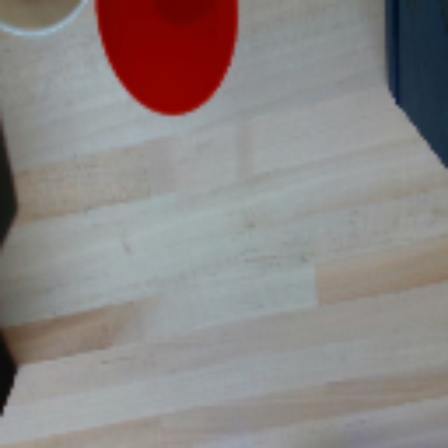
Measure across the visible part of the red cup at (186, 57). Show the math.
Physical size: about 6.3 cm
Endpoints: (110, 57), (229, 57)
Size in the image = 229 - 110 = 119 px
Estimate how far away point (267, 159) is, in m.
0.337
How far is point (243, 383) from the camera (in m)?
0.419
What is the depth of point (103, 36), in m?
0.224
